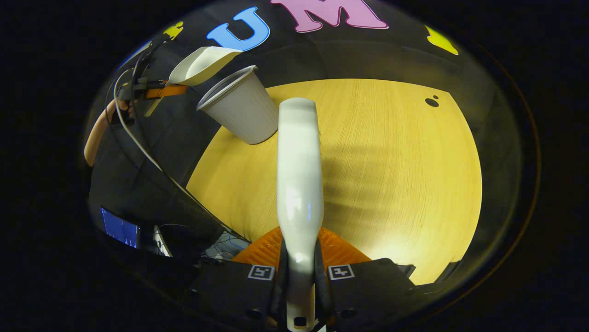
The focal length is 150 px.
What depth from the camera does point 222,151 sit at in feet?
1.932

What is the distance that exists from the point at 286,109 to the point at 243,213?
1.258 feet

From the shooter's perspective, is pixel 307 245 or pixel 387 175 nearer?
pixel 307 245

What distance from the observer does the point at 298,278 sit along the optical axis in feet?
0.266

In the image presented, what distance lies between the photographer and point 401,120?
34.3 cm

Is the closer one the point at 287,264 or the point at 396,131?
the point at 287,264

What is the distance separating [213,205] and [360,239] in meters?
0.489

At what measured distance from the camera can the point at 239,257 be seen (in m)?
0.078

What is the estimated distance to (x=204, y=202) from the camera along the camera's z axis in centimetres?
49.6

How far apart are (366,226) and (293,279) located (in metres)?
0.252

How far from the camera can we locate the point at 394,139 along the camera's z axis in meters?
0.330

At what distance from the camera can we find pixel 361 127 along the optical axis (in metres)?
0.384

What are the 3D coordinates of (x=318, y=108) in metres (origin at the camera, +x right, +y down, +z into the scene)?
(0.082, -0.248, 0.479)

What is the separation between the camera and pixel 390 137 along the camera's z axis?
337 mm

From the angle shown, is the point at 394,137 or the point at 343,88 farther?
the point at 343,88

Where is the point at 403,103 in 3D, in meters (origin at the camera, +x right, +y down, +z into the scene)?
(0.374, -0.259, 0.360)

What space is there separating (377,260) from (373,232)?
24.9cm
